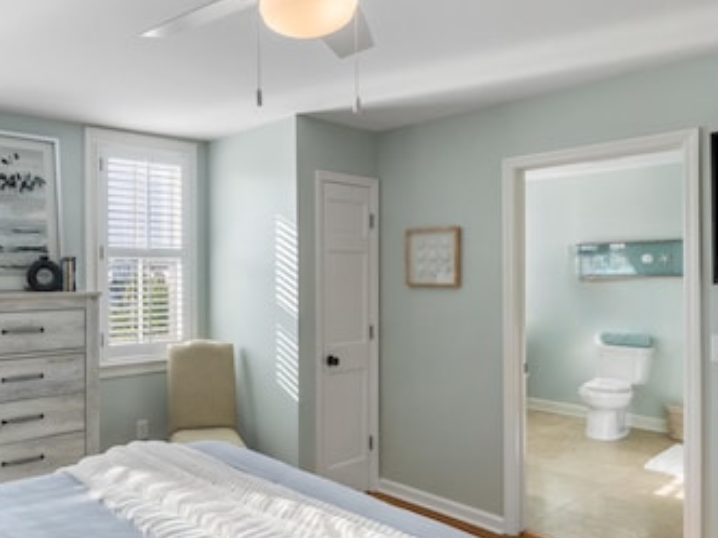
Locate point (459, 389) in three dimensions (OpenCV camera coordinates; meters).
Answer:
(0.57, 0.73, 4.03)

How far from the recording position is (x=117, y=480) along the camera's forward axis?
2022 mm

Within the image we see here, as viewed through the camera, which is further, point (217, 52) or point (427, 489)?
point (427, 489)

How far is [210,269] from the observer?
4.46 meters

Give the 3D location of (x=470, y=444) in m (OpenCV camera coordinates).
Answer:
(0.62, 1.05, 3.97)

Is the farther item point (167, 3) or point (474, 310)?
point (474, 310)

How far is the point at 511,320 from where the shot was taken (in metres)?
3.83

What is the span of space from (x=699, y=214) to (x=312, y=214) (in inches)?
76.1

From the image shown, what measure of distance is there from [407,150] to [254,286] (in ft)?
4.37

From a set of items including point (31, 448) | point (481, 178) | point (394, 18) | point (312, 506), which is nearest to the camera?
point (312, 506)

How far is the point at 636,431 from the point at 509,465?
3.19 m

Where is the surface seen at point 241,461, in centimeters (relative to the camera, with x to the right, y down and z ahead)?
(-45, 73, 235)

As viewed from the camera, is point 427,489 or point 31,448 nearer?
point 31,448

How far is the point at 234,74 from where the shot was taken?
3029 mm

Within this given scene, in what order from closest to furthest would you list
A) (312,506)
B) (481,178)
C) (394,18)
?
(312,506), (394,18), (481,178)

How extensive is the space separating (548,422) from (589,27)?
479 centimetres

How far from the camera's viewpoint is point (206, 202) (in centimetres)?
449

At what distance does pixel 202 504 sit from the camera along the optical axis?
1823 mm

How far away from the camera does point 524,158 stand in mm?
3781

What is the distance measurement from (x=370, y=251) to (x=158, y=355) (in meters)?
1.60

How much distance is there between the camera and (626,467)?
5339 mm

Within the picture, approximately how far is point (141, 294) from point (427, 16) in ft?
8.49

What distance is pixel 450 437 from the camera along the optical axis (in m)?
4.06
